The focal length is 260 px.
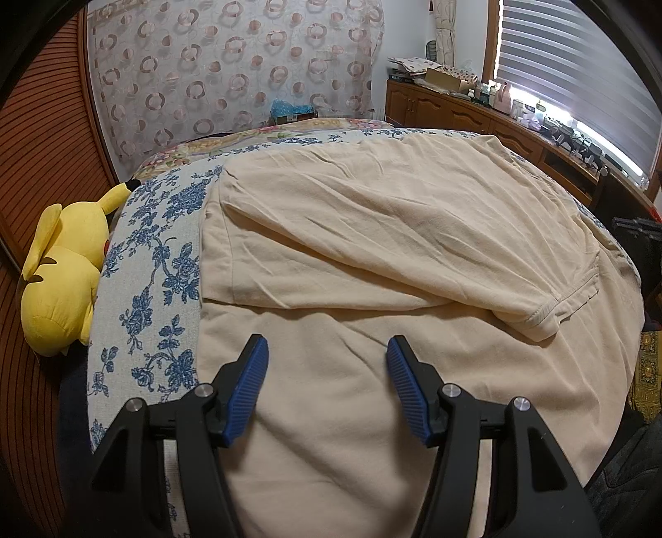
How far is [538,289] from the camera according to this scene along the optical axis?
0.460 ft

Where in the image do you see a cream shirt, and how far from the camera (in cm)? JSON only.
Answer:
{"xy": [372, 257], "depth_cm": 14.6}

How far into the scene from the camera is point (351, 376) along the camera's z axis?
0.355 feet

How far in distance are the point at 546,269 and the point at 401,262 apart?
147 mm

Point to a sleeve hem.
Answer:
(550, 306)

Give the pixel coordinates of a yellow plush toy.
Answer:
[62, 265]

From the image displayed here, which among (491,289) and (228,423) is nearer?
(228,423)

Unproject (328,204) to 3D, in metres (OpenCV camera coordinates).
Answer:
(0.000, -0.051, 0.179)

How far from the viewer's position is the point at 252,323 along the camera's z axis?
0.128m

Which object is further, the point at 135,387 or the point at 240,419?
the point at 135,387

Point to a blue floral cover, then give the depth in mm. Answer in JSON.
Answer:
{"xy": [149, 282], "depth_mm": 152}

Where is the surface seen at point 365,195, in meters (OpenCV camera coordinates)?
(0.026, -0.058, 0.177)

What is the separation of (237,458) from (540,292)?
212mm

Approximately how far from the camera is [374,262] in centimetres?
14.4

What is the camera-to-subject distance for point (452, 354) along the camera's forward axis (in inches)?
4.56

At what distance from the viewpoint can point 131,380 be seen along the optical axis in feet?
0.341

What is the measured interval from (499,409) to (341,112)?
7.404 ft

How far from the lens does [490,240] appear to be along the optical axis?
0.520 feet

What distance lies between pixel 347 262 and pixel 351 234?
0.023m

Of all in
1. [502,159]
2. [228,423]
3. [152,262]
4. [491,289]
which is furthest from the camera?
[502,159]

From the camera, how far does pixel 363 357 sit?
11.6cm
